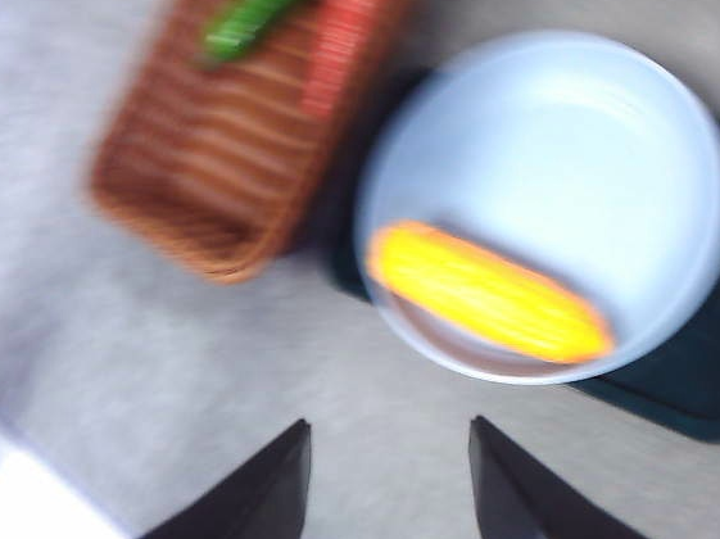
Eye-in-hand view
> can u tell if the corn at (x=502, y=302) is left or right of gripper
right
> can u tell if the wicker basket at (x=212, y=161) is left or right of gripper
left
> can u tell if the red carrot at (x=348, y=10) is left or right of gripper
left
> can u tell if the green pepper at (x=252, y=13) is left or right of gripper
left
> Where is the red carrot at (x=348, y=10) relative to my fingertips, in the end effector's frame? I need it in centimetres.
2.6 centimetres to the left, 10.8 centimetres up and 30.1 centimetres forward
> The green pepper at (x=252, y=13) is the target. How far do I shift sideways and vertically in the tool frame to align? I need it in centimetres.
10.1 centimetres to the left and 11.2 centimetres up
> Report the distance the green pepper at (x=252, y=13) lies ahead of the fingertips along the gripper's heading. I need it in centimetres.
37.4 centimetres
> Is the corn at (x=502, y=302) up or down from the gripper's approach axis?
down
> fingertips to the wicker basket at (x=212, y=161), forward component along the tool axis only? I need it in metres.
0.357 metres
